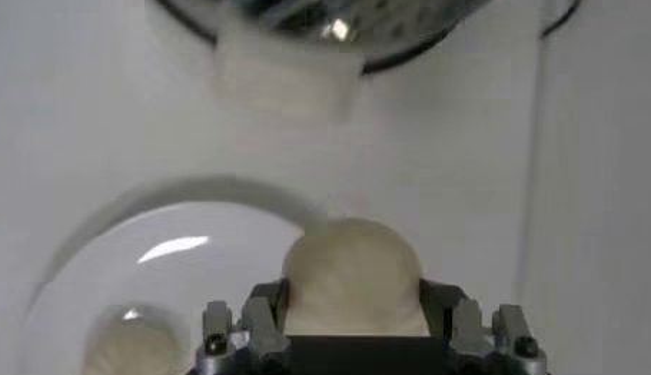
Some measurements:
<question>Give the depth of pixel (40, 162) relative to the camera. Give it in meters. Round it. Answer in a sentence.</question>
<answer>Along the camera's viewing axis, pixel (40, 162) is 0.42 m out.</answer>
<question>Please determine whether pixel (156, 284) is closer to the camera than pixel (381, 275). (yes/no)</question>
<answer>No</answer>
<question>Can you tell how far pixel (162, 182) is from the camera (meters)? Round it. Answer in a sentence.</question>
<answer>Seen from the camera, pixel (162, 182) lies at a depth of 0.44 m.</answer>
<question>Is pixel (578, 345) less than 0.22 m out from the lens? (yes/no)</question>
<answer>No</answer>
<question>What's the camera's distance to pixel (644, 113) (meters)? Round it. Answer in a sentence.</question>
<answer>Along the camera's viewing axis, pixel (644, 113) is 0.39 m out.</answer>
<question>How far away does pixel (37, 7) sit from the point where this was shot (meters)? Round it. Answer in a sentence.</question>
<answer>The camera is separated from pixel (37, 7) by 0.42 m.</answer>
